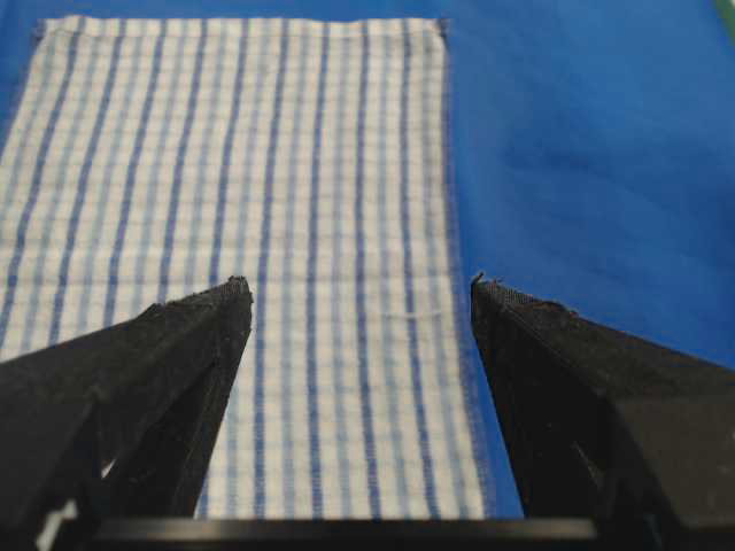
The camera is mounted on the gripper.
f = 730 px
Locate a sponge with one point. I don't see a sponge.
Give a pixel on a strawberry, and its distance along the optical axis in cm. I don't see a strawberry.
Locate any towel with one point. (264, 230)
